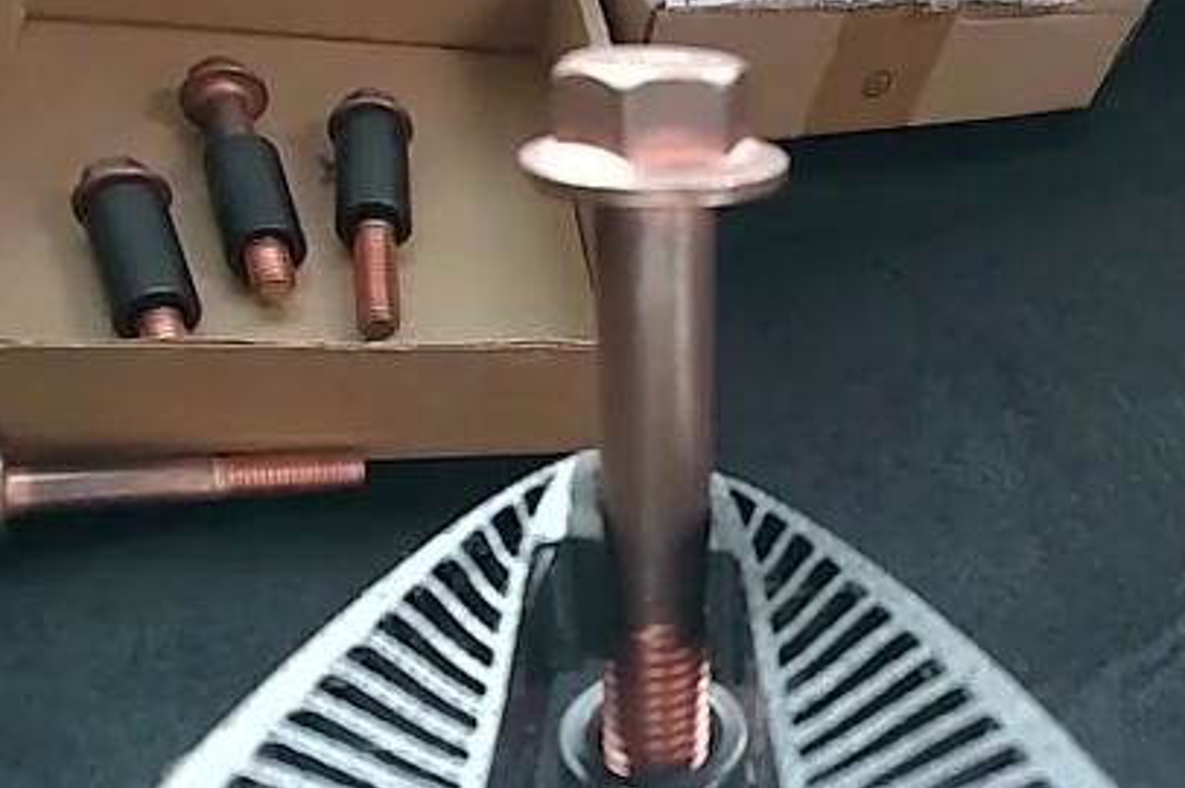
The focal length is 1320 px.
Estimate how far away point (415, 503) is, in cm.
28.5
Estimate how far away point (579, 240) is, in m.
0.345
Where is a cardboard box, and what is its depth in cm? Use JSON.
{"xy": [74, 1], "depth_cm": 35.5}
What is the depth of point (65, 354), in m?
0.246
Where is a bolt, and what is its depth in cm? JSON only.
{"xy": [223, 94], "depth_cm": 33.3}
